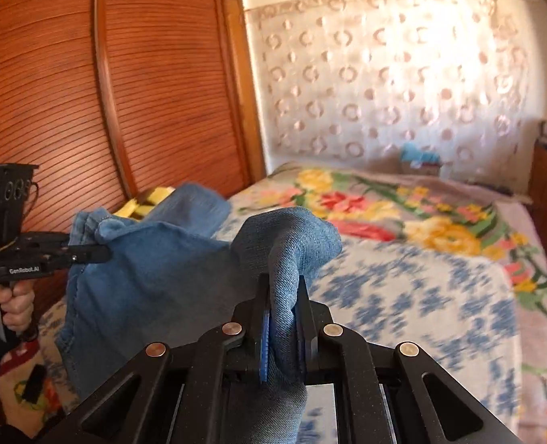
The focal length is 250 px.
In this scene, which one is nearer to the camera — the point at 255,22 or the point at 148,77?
the point at 148,77

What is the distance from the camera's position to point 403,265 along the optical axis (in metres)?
0.313

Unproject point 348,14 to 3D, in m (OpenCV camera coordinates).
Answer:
(0.562, -1.590, 1.333)

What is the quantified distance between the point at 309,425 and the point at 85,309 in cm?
22.9

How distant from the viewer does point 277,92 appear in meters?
2.014

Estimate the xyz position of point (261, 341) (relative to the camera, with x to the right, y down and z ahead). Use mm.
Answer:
(-4, 39, 74)

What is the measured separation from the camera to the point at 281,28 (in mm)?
1654

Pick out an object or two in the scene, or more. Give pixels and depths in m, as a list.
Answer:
- wooden wardrobe (86, 103): 0.630 m
- pants (158, 272): 0.197 m

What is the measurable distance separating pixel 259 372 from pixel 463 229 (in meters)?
1.016

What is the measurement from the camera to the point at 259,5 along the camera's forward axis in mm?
1600

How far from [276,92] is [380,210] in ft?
5.186

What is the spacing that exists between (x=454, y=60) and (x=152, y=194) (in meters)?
2.023

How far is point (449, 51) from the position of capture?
3.590ft

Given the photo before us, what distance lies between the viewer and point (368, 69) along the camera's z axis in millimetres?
1517

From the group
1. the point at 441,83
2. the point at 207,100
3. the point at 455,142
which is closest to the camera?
the point at 207,100

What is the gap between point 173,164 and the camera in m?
1.004

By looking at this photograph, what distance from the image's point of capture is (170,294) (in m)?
0.178

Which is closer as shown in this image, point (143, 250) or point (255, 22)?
point (143, 250)
